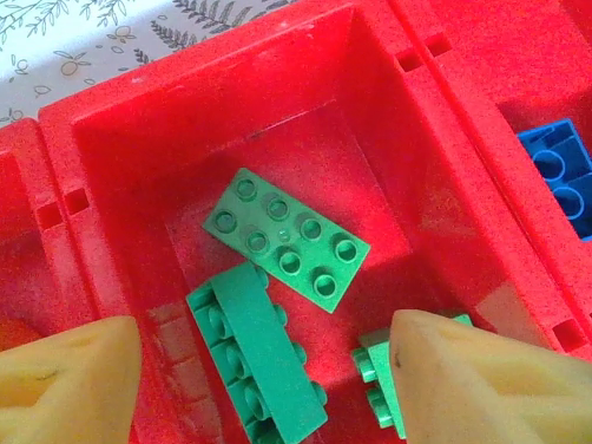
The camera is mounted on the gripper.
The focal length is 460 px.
Operator: Because of the red tray seen at (510, 7), which side of the frame is the safe lane, left or right? Format: JSON
Robot: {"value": "left"}
Operator: Taking min over x of the image's centre point and the red tray seen at (510, 7), which would be picked, the centre or the object? Format: JSON
Robot: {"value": "the centre"}
